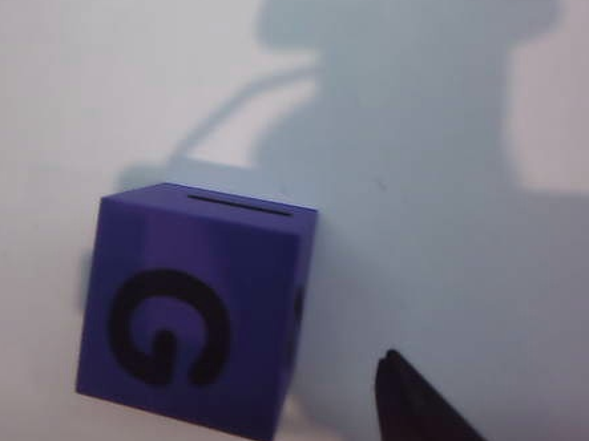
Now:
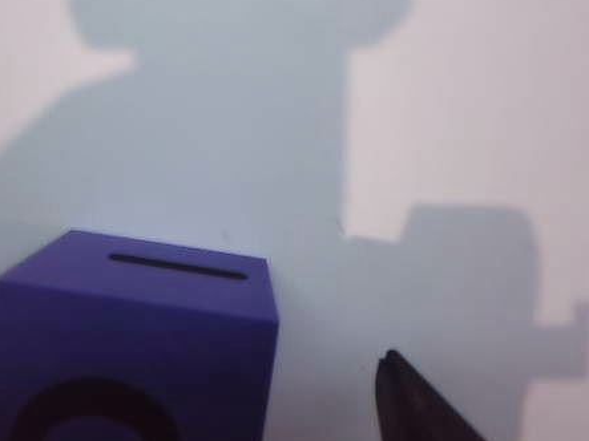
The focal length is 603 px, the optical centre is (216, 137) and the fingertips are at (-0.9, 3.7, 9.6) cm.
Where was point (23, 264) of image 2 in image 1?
[123, 193]
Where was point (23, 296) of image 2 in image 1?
[120, 210]
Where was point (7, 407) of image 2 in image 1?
[109, 286]
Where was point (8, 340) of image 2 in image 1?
[110, 240]
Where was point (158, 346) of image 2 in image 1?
[212, 250]
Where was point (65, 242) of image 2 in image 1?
[157, 187]
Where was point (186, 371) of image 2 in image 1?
[232, 269]
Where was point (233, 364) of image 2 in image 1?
[266, 267]
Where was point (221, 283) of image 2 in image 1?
[269, 216]
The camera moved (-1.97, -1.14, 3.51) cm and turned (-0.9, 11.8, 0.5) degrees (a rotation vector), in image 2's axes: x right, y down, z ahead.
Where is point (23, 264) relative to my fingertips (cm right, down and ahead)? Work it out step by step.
In image 1: (123, 193)
Lens distortion: small
Without the rotation = (123, 193) rotated by (0.9, -11.8, -0.5) degrees = (-10, 188)
Parallax in y = 188 − 264 = -76 px
Pixels from centre = 188 − 137 = 51 px
Depth = (focal length × move down − pixels from centre × move ahead) / parallax = (603 × (-1.14) − 51 × 3.51) / (-76) = (-687.42 − 179.01) / (-76) = -866.43 / (-76) = 11.4 cm
Right of the camera = (x − centre x) × depth / focal length = (23 − 216) × 11.4 / 603 = -3.6 cm
Down from the camera = (y − centre y) × depth / focal length = (264 − 137) × 11.4 / 603 = 2.4 cm
Offset = (right, down, depth) − fingertips = (-3.6, 2.4, 11.4) − (-0.9, 3.7, 9.6) = (-2.7, -1.3, 1.8) cm
Is that point where the fingertips would close? no
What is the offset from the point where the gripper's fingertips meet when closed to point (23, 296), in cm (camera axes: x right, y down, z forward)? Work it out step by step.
In image 1: (120, 210)
Lens distortion: small
Without the rotation = (120, 210) rotated by (0.9, -11.8, -0.5) degrees = (-13, 206)
Parallax in y = 206 − 296 = -90 px
Pixels from centre = 206 − 137 = 69 px
Depth = (focal length × move down − pixels from centre × move ahead) / parallax = (603 × (-1.14) − 69 × 3.51) / (-90) = (-687.42 − 242.19) / (-90) = -929.61 / (-90) = 10.3 cm
Right of the camera = (x − centre x) × depth / focal length = (23 − 216) × 10.3 / 603 = -3.3 cm
Down from the camera = (y − centre y) × depth / focal length = (296 − 137) × 10.3 / 603 = 2.7 cm
Offset = (right, down, depth) − fingertips = (-3.3, 2.7, 10.3) − (-0.9, 3.7, 9.6) = (-2.4, -1.0, 0.7) cm
Is that point where the fingertips would close? maybe
